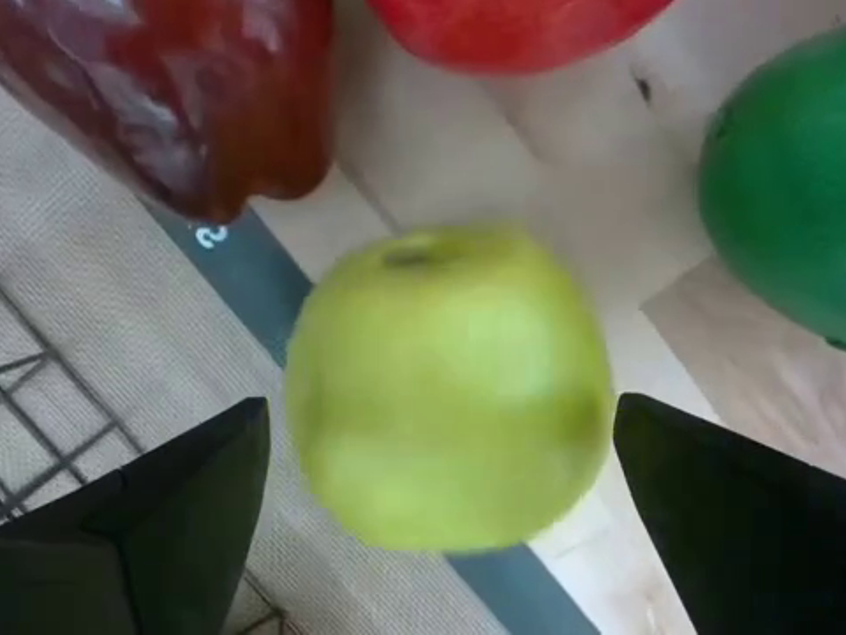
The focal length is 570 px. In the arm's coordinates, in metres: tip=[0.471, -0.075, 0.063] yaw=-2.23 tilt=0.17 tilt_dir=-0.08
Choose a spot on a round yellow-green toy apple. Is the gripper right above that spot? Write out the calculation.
Round yellow-green toy apple: pixel (448, 388)
Where the gripper would land: (441, 422)
Gap right in the image ≈ 0.001 m
Gap up in the image ≈ 0.007 m
Image right, in the arm's axes = (cos(yaw), sin(yaw)) = (cos(-2.23), sin(-2.23)) = (-0.612, -0.790)
Image up, in the arm's axes = (-sin(yaw), cos(yaw)) = (0.790, -0.612)
Move = gap right × image right + gap up × image up = 0.001 × (-0.612, -0.790) + 0.007 × (0.790, -0.612) = (0.005, -0.005) m
Target = tip + move = (0.471, -0.075) + (0.005, -0.005) = (0.476, -0.080) m
Distance to move = √(0.005² + (-0.005)²) = 0.007 m
Lined up (within 0.02 m)? 0.007 < 0.02, so yes
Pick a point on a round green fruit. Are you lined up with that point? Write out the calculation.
Round green fruit: pixel (841, 177)
Where the gripper would land: (441, 422)
Gap right in the image ≈ 0.075 m
Gap up in the image ≈ 0.045 m
Image right, in the arm's axes = (cos(yaw), sin(yaw)) = (cos(-2.23), sin(-2.23)) = (-0.612, -0.790)
Image up, in the arm's axes = (-sin(yaw), cos(yaw)) = (0.790, -0.612)
Move = gap right × image right + gap up × image up = 0.075 × (-0.612, -0.790) + 0.045 × (0.790, -0.612) = (-0.010, -0.087) m
Target = tip + move = (0.471, -0.075) + (-0.010, -0.087) = (0.461, -0.162) m
Distance to move = √((-0.010)² + (-0.087)²) = 0.088 m
Lined up (within 0.02 m)? 0.088 ≥ 0.02, so no
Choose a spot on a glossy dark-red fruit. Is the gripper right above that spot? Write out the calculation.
Glossy dark-red fruit: pixel (173, 89)
Where the gripper would land: (441, 422)
Gap right in the image ≈ -0.050 m
Gap up in the image ≈ 0.063 m
Image right, in the arm's axes = (cos(yaw), sin(yaw)) = (cos(-2.23), sin(-2.23)) = (-0.612, -0.790)
Image up, in the arm's axes = (-sin(yaw), cos(yaw)) = (0.790, -0.612)
Move = gap right × image right + gap up × image up = -0.050 × (-0.612, -0.790) + 0.063 × (0.790, -0.612) = (0.080, 0.001) m
Target = tip + move = (0.471, -0.075) + (0.080, 0.001) = (0.551, -0.074) m
Distance to move = √(0.080² + 0.001²) = 0.080 m
Lined up (within 0.02 m)? 0.080 ≥ 0.02, so no
